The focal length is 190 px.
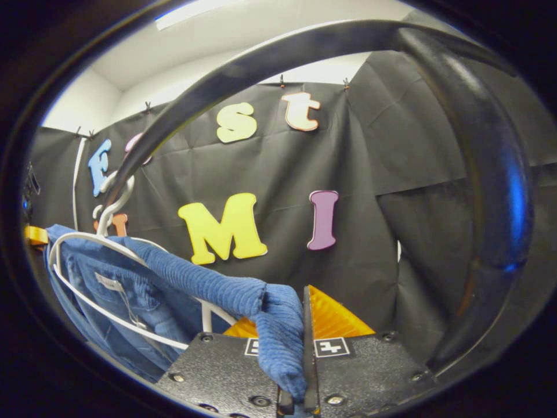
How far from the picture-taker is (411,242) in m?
0.599

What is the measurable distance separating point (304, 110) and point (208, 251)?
886 mm

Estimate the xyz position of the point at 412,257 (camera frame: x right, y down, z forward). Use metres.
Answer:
(0.567, 0.235, 0.617)

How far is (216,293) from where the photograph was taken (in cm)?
11.3

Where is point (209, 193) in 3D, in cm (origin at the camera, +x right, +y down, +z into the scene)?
(-29.0, -7.3, 73.3)

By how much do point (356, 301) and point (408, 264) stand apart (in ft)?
1.058

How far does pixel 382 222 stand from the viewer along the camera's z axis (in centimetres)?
76.5

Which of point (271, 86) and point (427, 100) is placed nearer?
point (427, 100)

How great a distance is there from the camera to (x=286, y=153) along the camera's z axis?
30.61 inches

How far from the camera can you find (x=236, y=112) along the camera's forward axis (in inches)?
31.58

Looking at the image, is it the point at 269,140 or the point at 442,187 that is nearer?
the point at 442,187

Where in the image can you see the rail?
[285, 52]

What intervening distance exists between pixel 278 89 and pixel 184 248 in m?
1.048

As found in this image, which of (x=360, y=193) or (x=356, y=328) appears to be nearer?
(x=356, y=328)

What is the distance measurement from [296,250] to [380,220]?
42.3 centimetres

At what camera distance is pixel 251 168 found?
767 millimetres

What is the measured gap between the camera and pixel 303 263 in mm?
741

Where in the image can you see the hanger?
[99, 307]

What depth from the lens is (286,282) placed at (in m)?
0.725
